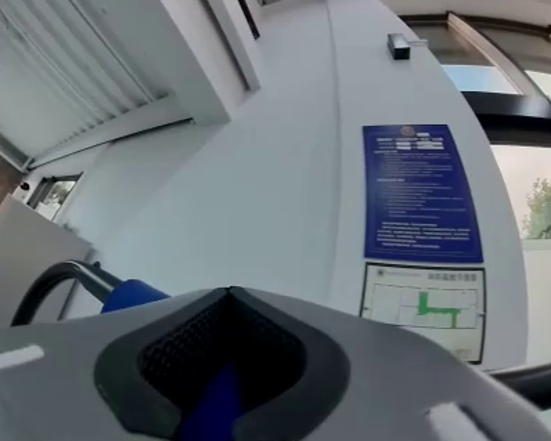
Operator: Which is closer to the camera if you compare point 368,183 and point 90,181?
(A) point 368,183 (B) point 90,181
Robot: (A)
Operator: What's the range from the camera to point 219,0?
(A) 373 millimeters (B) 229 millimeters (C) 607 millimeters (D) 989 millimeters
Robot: (C)
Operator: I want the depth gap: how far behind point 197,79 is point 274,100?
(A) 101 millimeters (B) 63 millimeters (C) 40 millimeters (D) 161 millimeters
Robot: (D)
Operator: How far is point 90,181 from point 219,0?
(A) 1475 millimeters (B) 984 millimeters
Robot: (A)
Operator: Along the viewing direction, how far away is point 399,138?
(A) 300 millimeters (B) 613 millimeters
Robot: (B)
